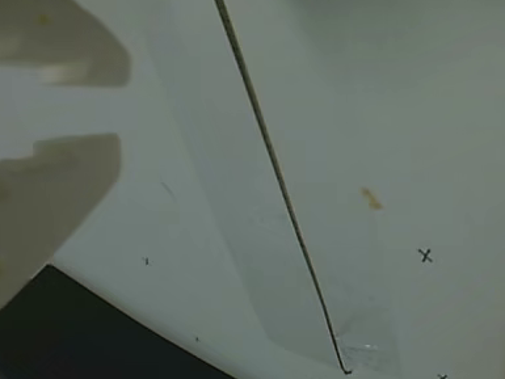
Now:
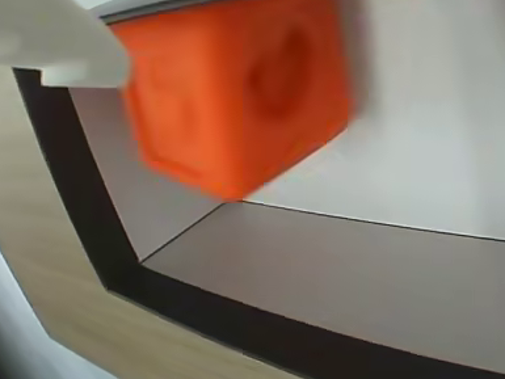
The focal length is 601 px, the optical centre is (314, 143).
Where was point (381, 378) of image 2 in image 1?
out of view
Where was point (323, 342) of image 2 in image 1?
out of view
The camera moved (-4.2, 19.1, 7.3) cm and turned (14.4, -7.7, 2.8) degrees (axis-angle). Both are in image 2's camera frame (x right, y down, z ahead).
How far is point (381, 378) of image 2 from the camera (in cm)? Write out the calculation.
In image 1: out of view, so can't triangulate
Estimated depth ≈ 12.1 cm
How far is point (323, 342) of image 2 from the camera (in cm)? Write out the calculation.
In image 1: out of view, so can't triangulate
Estimated depth ≈ 13.8 cm
